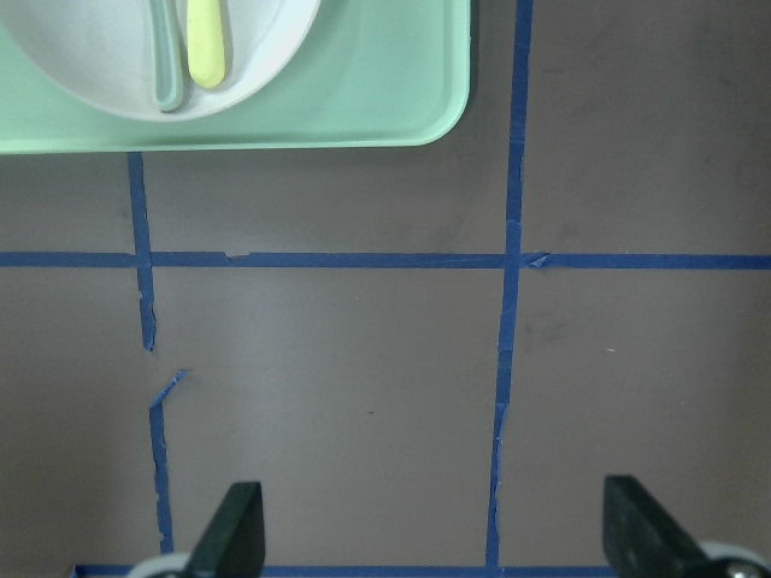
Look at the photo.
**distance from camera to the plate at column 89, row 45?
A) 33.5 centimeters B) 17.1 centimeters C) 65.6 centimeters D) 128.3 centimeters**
A) 33.5 centimeters

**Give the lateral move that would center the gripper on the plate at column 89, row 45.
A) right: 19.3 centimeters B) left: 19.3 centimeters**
B) left: 19.3 centimeters

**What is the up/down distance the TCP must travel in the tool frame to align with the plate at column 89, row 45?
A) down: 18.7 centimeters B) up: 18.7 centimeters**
B) up: 18.7 centimeters

